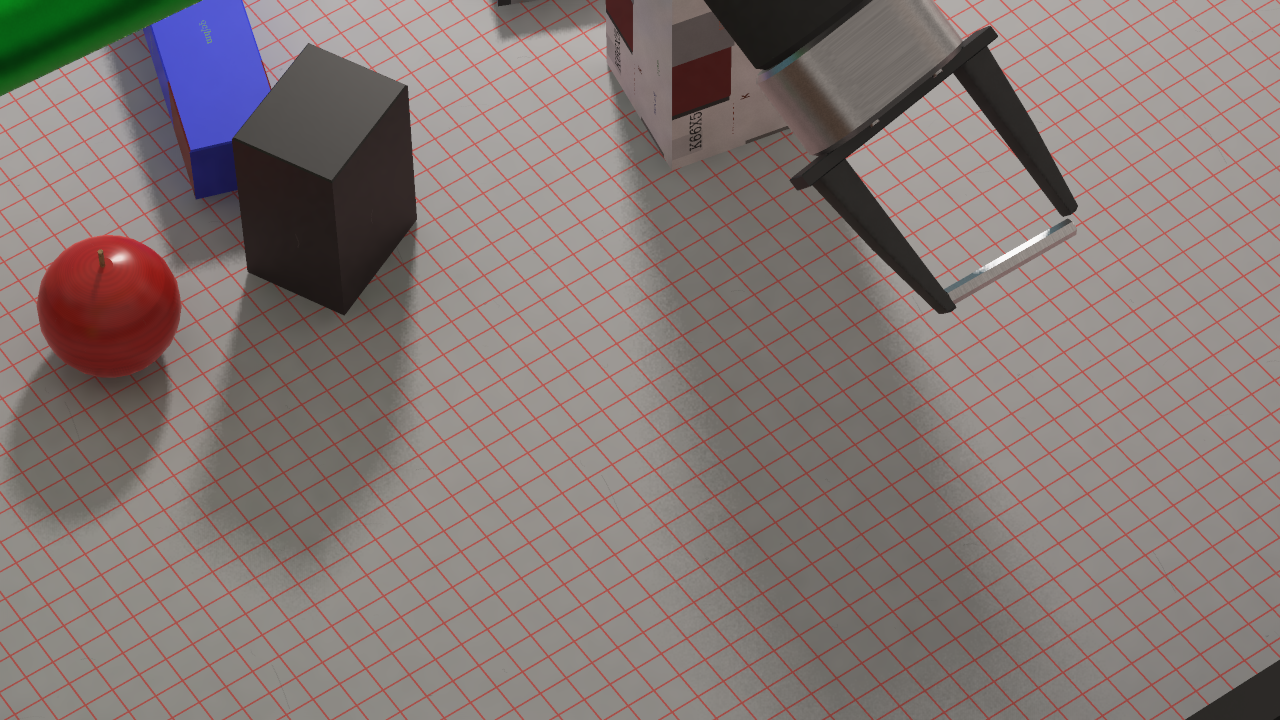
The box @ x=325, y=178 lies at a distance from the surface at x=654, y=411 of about 0.2 m.
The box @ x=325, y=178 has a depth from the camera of 2.0 m.
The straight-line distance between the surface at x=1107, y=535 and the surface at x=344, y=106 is 0.4 m.
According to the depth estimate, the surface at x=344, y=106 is 2.0 m from the camera.
